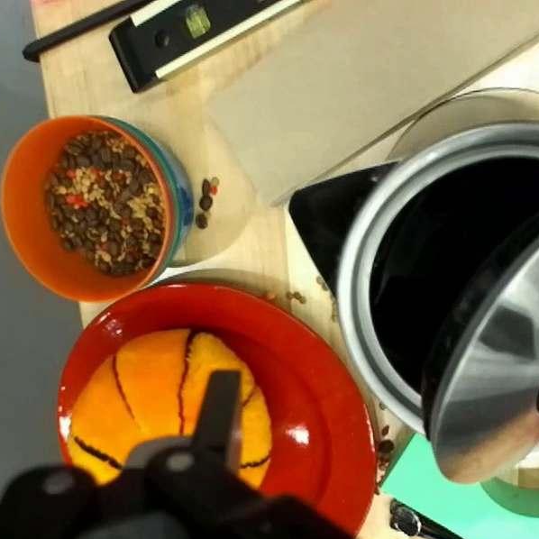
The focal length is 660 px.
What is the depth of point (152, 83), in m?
0.452
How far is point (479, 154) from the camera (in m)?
0.215
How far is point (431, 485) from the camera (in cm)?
44.9
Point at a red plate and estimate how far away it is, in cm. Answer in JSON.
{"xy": [321, 470], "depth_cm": 49.9}
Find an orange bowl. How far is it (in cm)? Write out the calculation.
Location: (60, 269)
Edge pixels: (73, 116), (101, 300)
Size in the image = √((101 − 73)² + (300 − 116)²) = 186 px
Physical size ≈ 11.9 cm
Distance from the camera = focal length × physical size / size in the image = 660 × 11.9 / 186 = 42.2 cm
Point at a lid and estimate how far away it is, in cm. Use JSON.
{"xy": [537, 327], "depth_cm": 17.1}
